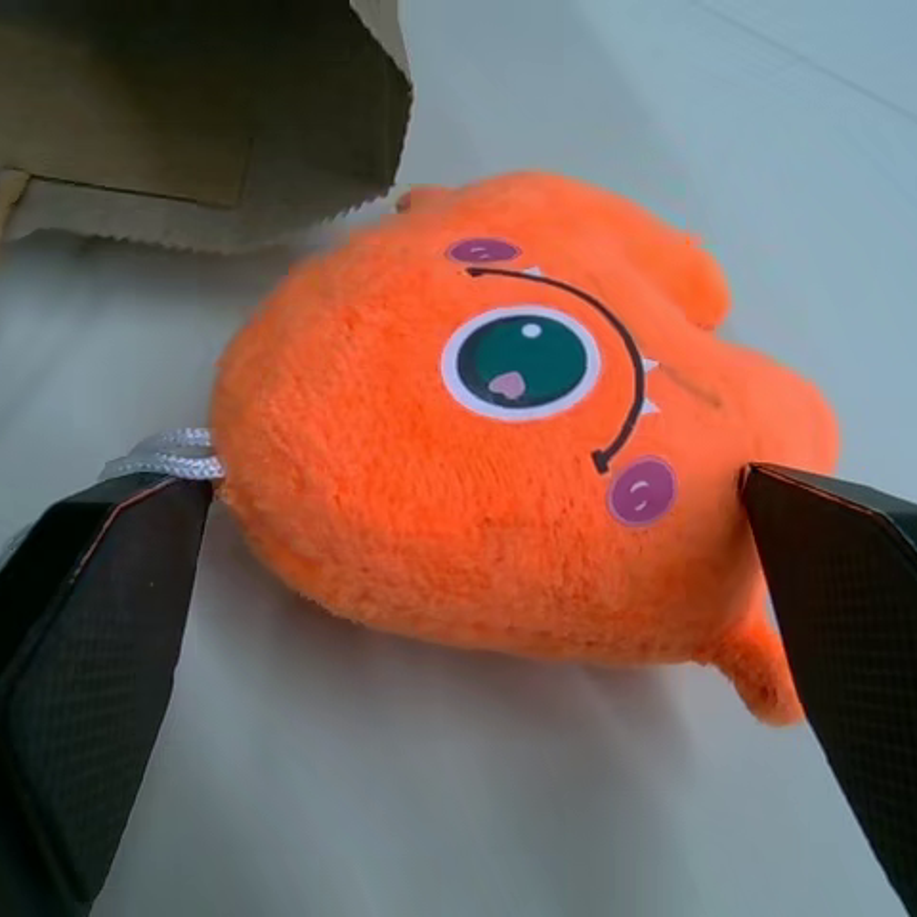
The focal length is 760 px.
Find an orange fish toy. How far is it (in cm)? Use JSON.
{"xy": [499, 449], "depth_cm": 9.6}
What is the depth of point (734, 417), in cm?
10.6
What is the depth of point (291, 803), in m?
0.108
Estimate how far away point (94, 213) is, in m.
0.140
